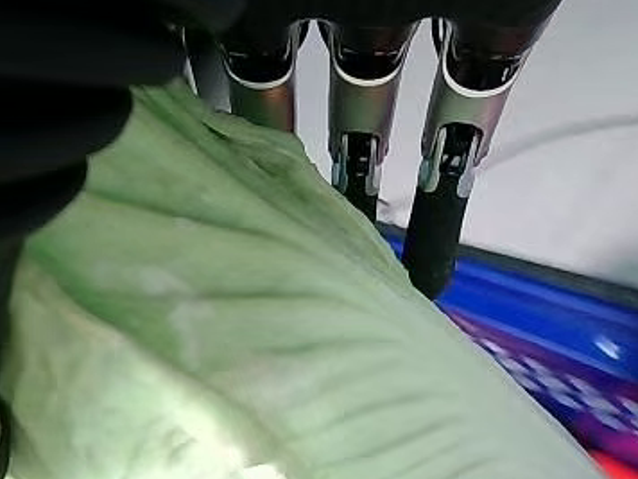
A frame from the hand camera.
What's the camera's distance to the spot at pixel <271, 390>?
91 mm, roughly.

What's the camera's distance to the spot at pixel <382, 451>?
103 mm, roughly.

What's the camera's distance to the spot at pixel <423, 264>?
155 mm, roughly.

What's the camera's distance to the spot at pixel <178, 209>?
92 mm, roughly.

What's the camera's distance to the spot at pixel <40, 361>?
89 mm, roughly.

